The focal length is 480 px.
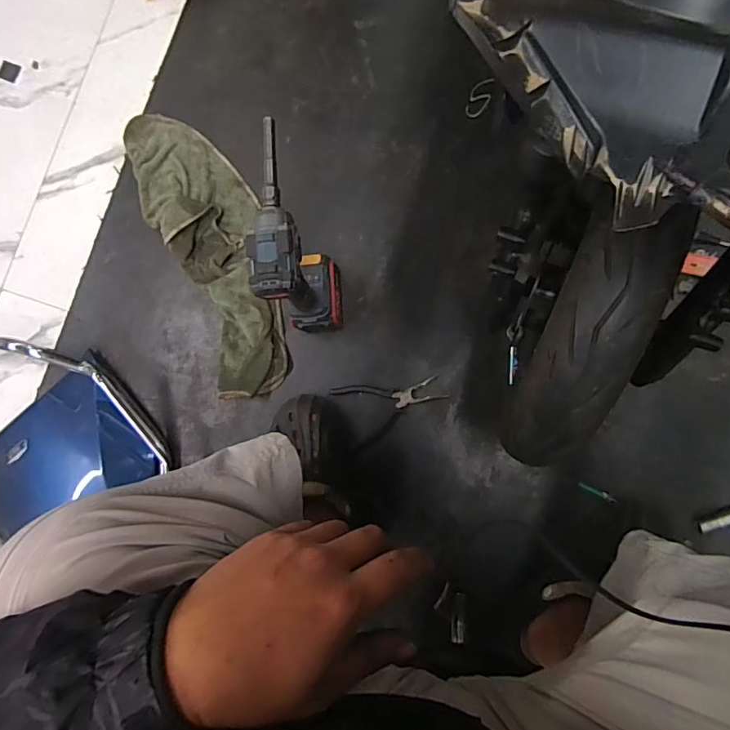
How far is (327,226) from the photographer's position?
0.862m

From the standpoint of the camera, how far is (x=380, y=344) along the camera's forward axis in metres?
0.829

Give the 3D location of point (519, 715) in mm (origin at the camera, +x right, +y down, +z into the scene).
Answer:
(146, 328, 458)

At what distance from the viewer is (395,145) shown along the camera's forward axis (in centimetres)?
85.9

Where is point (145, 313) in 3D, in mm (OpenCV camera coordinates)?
(-405, -97, 901)

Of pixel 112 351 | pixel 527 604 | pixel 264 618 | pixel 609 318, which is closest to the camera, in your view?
pixel 264 618

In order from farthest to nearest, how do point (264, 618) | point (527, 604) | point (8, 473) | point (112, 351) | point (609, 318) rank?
point (112, 351) > point (8, 473) > point (527, 604) > point (609, 318) > point (264, 618)

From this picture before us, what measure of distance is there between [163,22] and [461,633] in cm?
122.0

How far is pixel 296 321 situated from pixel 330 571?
53.5 centimetres

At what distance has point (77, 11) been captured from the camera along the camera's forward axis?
0.984 meters

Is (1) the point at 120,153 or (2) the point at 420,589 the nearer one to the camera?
(2) the point at 420,589

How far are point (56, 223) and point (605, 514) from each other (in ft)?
3.665

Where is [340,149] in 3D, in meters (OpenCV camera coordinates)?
(-0.043, -0.396, 0.876)

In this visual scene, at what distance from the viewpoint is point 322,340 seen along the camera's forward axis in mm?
846

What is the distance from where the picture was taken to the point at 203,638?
9.68 inches

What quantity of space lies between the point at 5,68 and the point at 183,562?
1167 millimetres

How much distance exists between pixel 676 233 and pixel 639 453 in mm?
481

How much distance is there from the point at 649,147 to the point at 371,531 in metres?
0.270

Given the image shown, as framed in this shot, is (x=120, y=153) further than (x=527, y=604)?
Yes

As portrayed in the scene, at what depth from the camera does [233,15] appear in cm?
91.7

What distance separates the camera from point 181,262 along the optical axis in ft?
2.884

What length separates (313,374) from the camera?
33.25 inches

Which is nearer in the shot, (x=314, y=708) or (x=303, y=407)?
(x=314, y=708)
